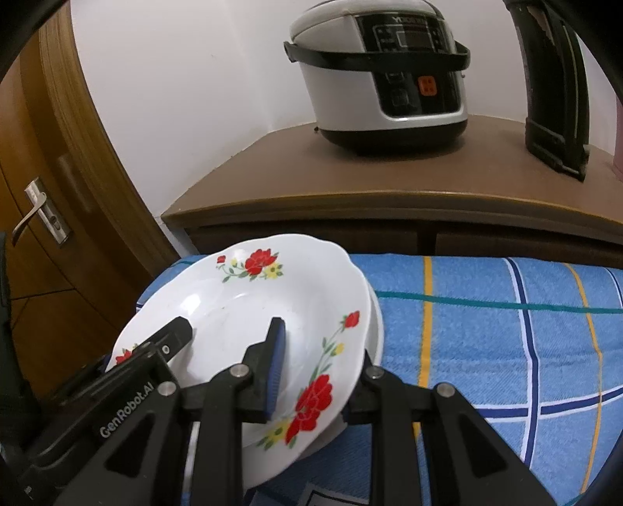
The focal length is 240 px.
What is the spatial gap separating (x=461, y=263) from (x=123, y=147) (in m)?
0.438

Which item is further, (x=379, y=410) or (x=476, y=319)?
(x=476, y=319)

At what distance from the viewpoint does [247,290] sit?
174 mm

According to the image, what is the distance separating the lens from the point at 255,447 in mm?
72

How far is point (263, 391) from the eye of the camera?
72mm

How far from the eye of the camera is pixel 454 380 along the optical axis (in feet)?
0.357

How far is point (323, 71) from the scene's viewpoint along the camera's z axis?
0.604ft

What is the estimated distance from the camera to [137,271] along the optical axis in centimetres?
33.9

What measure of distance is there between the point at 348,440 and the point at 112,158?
0.404 metres

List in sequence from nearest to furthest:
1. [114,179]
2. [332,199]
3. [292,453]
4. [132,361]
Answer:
[292,453], [132,361], [332,199], [114,179]

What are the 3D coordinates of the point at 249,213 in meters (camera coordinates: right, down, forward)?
(-0.062, -0.060, 0.262)

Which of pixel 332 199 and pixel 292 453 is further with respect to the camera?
pixel 332 199

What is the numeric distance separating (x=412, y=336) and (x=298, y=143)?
0.364 meters

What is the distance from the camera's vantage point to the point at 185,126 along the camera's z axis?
13.42 inches

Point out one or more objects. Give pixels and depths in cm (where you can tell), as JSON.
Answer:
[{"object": "tall black appliance", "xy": [553, 86]}, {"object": "brown sideboard", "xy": [389, 186], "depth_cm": 19.2}]

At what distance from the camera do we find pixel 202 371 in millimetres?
136

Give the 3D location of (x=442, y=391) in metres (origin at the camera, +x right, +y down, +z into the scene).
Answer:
(0.048, 0.043, 0.064)

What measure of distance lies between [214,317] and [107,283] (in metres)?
0.441
